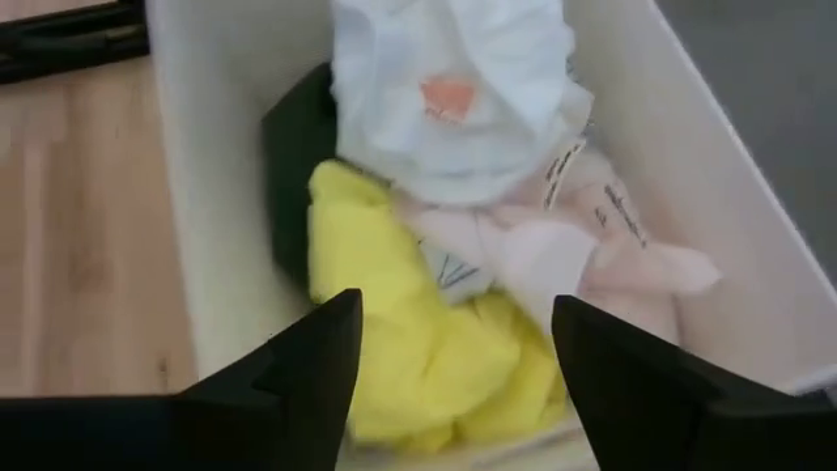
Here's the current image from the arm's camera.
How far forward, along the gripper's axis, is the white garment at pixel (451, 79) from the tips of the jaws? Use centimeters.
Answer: 17.6 centimeters forward.
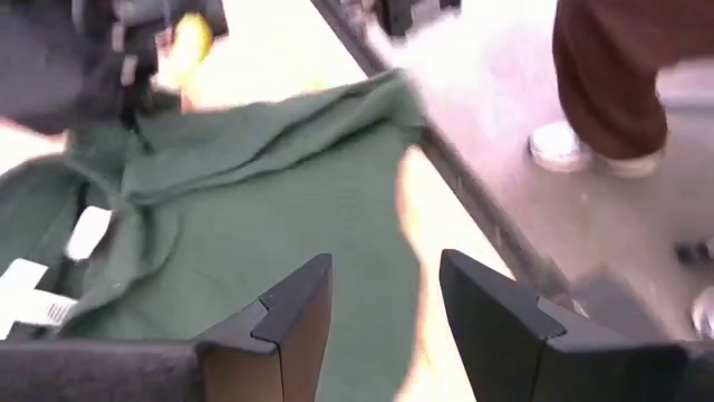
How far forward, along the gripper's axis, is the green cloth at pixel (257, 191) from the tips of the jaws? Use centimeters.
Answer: 15.8 centimeters forward.
